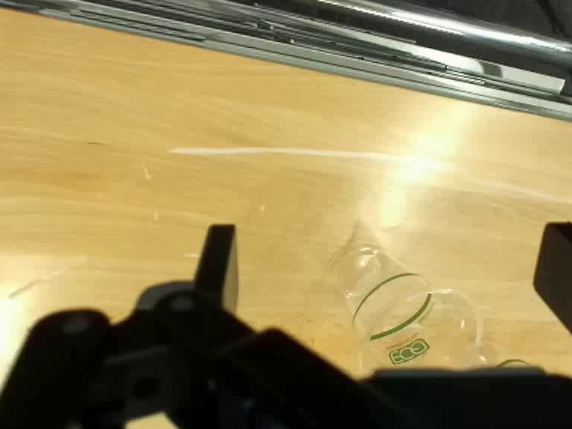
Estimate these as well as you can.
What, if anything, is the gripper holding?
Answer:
The gripper's jaws are open and it doesn't appear to be holding anything.
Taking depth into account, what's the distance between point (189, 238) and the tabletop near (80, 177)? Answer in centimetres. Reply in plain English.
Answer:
The 3D distance between point (189, 238) and the tabletop near (80, 177) comes to 9.3 cm.
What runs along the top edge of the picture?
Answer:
A shiny silver metal rail or frame runs along the top.
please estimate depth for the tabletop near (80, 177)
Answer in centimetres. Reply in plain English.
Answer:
In camera coordinates, the tabletop near (80, 177) has a depth of 39.7 cm.
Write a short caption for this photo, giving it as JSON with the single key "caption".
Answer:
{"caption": "Clear plastic with green stripes on a shiny wooden surface, seen past a black gripper"}
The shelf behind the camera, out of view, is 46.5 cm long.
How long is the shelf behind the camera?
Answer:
46.5 cm
